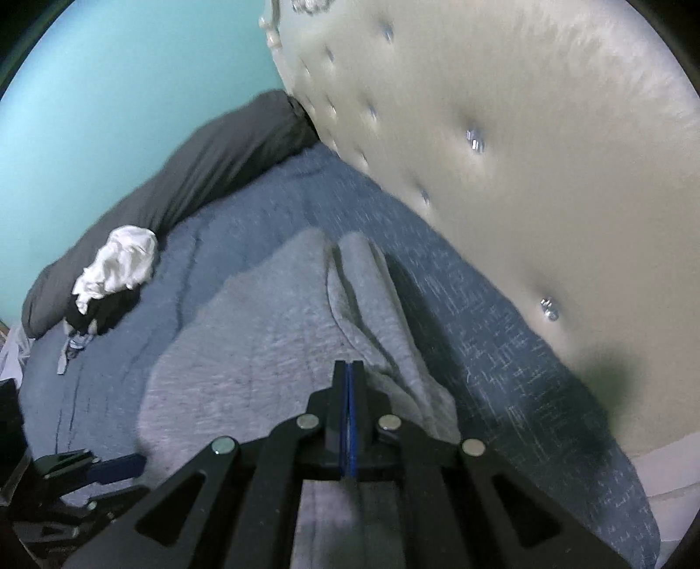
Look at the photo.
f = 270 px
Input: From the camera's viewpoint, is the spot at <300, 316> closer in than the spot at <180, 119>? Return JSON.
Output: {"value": true}
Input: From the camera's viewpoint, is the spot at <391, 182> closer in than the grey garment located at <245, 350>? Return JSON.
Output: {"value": false}
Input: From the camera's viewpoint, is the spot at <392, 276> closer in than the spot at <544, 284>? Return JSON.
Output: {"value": false}
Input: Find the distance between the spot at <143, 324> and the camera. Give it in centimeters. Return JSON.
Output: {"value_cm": 44.4}
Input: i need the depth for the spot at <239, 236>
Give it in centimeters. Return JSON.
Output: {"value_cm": 52.3}
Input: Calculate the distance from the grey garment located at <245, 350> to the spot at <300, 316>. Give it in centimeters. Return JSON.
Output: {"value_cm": 4.4}
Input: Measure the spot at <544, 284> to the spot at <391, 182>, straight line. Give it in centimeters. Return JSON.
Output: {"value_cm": 27.5}
